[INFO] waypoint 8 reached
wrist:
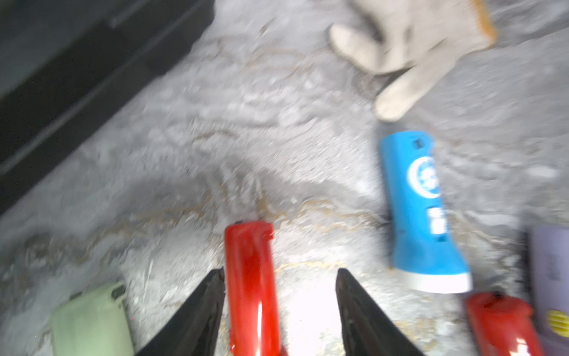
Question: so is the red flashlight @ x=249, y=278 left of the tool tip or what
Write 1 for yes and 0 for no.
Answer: 1

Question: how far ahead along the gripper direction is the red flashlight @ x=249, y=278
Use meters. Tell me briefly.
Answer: About 0.029m along the axis.

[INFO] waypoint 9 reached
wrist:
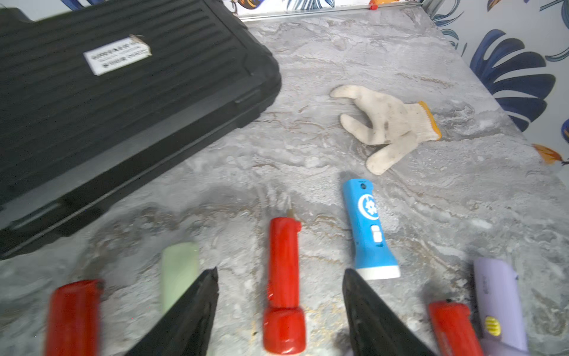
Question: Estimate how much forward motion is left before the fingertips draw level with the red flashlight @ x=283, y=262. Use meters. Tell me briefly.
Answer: It's 0.090m.

